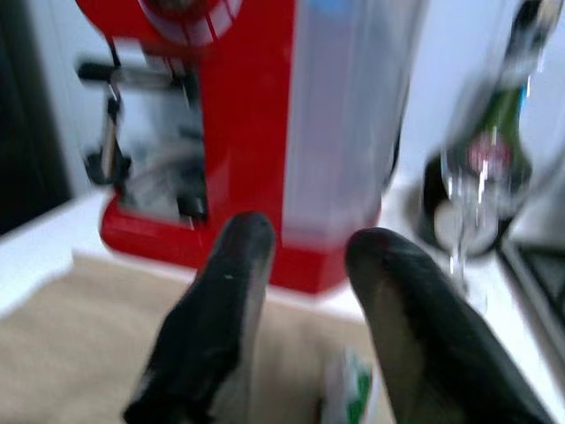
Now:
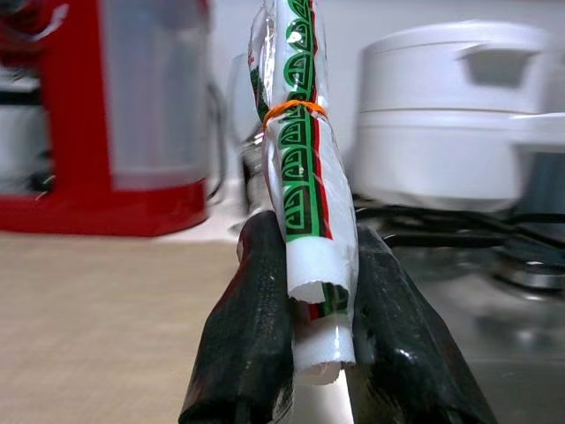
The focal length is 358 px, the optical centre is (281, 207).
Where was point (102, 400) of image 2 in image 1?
out of view
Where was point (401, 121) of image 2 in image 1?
out of view
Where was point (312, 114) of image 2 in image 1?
moved
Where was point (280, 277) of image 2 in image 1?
on the gripper
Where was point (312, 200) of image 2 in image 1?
moved
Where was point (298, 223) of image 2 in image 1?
moved
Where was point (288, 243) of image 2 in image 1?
moved
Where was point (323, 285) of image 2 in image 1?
moved
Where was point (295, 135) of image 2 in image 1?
moved
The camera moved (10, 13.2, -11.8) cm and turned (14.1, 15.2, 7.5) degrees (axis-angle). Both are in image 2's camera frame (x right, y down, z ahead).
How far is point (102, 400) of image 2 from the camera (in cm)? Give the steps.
Same point in image 1: out of view, so can't triangulate
Estimated depth ~ 13.4 cm
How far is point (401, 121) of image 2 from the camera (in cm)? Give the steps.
Same point in image 1: out of view, so can't triangulate
Estimated depth ~ 35.0 cm
